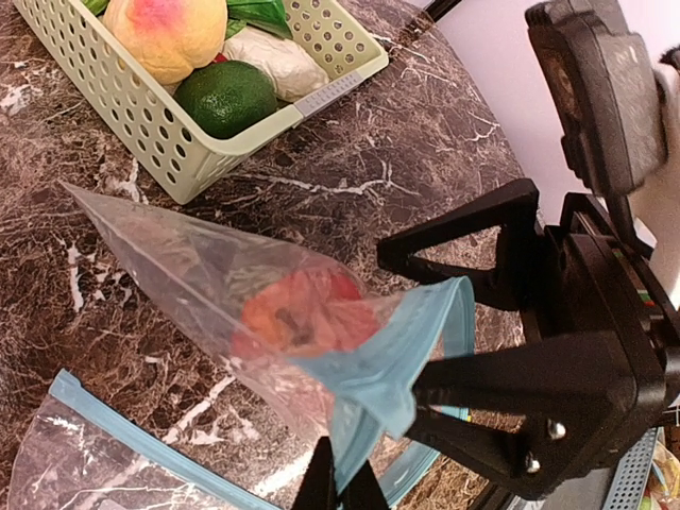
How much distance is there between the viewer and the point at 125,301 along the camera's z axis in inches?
7.43

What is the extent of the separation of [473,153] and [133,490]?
539mm

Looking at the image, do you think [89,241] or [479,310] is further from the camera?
[479,310]

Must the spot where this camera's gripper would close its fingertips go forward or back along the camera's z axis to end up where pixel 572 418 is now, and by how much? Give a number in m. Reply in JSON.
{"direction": "back", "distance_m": 0.023}

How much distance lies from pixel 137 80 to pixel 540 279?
223 millimetres

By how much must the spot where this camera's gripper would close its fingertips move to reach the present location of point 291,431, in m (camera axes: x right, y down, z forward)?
(-0.028, 0.061, 0.127)

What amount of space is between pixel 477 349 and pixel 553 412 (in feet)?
1.001

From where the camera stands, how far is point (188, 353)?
0.201 metres

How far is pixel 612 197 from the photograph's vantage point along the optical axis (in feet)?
0.248

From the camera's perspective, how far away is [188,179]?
19.2 centimetres

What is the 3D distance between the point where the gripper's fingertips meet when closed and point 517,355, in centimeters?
5.5

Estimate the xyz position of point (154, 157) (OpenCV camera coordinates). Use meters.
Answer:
(-0.108, -0.061, 0.201)

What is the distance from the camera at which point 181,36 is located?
0.154 m

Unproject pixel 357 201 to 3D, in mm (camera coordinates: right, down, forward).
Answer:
(24, -49, 319)

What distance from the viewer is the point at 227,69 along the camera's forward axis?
0.651 ft

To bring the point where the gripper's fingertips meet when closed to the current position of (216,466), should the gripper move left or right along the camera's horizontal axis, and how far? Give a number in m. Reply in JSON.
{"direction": "left", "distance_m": 0.071}

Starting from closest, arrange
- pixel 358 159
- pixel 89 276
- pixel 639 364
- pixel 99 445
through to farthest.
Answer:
pixel 639 364 → pixel 99 445 → pixel 89 276 → pixel 358 159

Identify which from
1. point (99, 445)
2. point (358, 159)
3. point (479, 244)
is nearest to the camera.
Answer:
point (99, 445)

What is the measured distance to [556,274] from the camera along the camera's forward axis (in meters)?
0.130

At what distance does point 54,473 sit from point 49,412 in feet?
0.113

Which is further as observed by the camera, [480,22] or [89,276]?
[480,22]

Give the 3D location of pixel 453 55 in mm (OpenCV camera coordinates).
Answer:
(235, -385, 602)

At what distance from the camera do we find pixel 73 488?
0.135m

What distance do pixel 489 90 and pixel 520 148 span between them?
13.9cm

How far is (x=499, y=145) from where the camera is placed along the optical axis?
22.36 inches

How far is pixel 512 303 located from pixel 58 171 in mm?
276

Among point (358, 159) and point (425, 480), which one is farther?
point (358, 159)
